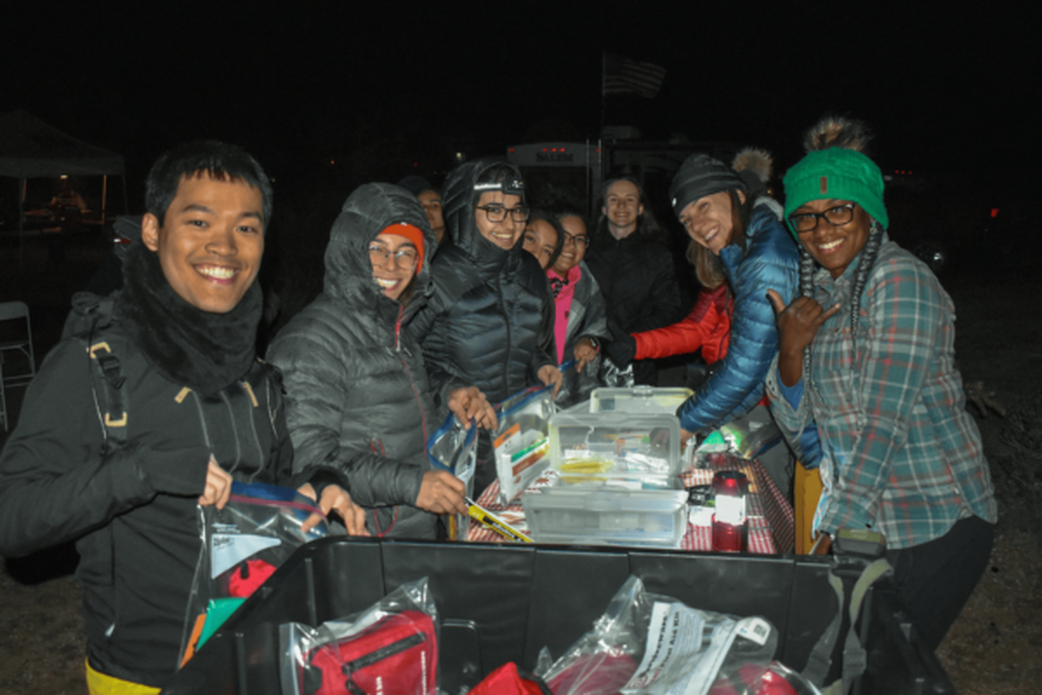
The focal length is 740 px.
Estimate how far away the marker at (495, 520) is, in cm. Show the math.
Edges: (465, 502), (532, 541)
Physical span across the line of sight ≈ 23.4 cm
Apparent span = √((532 − 465)² + (541 − 502)²) = 78 px
Distance = focal length × physical span ÷ apparent span = 740 × 23.4 ÷ 78 = 222.0 cm
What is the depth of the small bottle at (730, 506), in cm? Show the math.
Edges: (730, 470), (730, 551)
Physical span across the line of sight ≈ 26.0 cm
Apparent span = 551 − 470 = 81 px
Distance = focal length × physical span ÷ apparent span = 740 × 26.0 ÷ 81 = 237.5 cm
